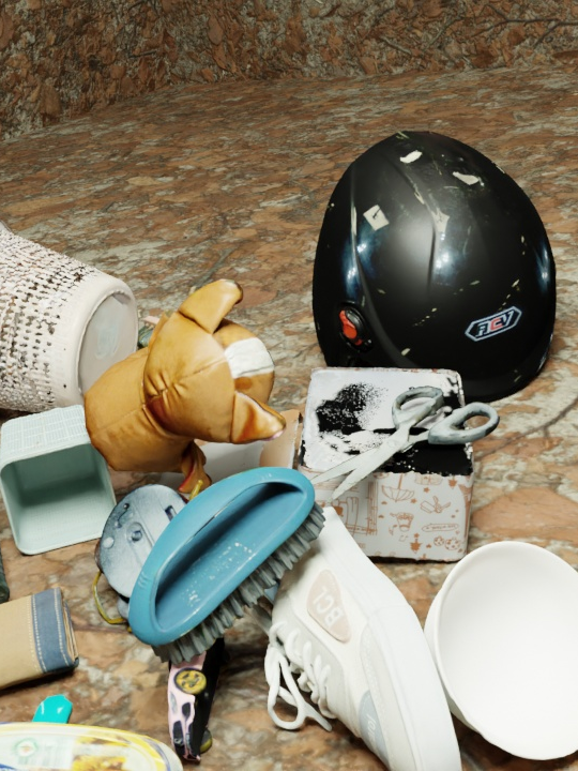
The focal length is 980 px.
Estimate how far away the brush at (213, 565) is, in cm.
59.7
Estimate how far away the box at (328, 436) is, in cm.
79.9
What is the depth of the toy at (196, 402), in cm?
75.0
